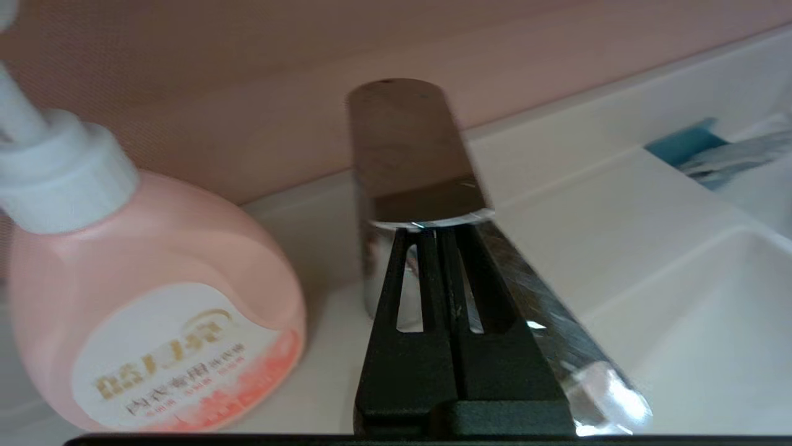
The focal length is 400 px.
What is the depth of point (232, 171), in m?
0.223
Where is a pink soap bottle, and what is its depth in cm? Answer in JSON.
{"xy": [142, 297], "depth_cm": 14.7}
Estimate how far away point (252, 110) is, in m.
0.206
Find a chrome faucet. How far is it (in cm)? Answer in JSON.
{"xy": [408, 148], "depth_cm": 12.9}
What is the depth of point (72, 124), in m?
0.121
